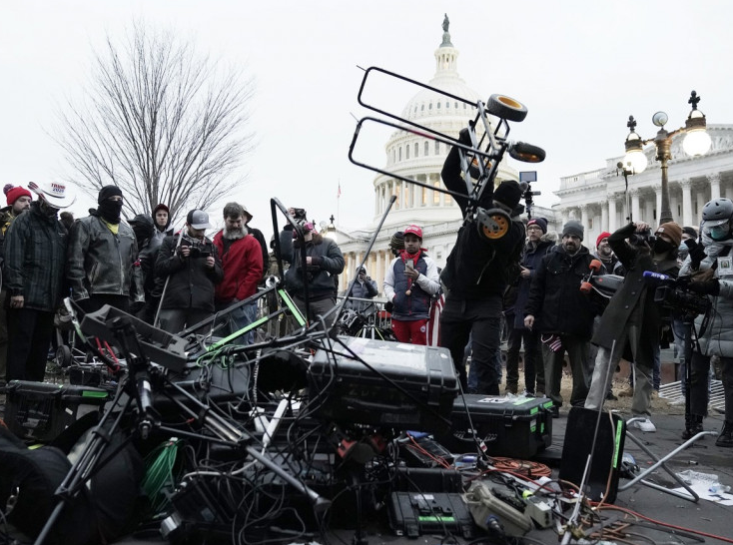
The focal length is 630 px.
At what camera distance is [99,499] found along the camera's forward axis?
275 cm

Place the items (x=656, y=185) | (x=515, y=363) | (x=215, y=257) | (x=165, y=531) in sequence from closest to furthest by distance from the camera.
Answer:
(x=165, y=531) → (x=215, y=257) → (x=515, y=363) → (x=656, y=185)

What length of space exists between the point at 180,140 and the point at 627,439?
48.0 ft

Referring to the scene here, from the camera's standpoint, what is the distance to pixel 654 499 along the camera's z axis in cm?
380

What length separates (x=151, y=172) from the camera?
17.1 meters

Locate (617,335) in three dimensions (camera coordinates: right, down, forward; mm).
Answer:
(2354, 595, 5905)

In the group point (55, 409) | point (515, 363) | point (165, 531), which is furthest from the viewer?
point (515, 363)

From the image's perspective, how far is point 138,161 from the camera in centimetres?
1696

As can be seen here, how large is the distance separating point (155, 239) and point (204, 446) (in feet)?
18.3

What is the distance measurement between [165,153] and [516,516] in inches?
634

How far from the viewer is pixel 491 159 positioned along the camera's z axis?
138 inches

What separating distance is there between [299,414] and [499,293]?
250 cm

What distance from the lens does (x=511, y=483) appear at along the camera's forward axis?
3535 mm

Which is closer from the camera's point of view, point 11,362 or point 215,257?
point 11,362

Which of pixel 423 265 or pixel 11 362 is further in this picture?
pixel 423 265

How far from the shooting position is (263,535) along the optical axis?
2752mm

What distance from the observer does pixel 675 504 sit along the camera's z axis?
3708 mm

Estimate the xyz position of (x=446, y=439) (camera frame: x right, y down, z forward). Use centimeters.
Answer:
(57, 118, 444)

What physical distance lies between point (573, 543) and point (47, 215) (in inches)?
212

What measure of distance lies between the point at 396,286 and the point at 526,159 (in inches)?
158

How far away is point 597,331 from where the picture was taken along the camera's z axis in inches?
239

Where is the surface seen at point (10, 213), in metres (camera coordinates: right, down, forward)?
(-4.32, -0.72, 7.59)

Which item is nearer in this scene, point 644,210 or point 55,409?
point 55,409
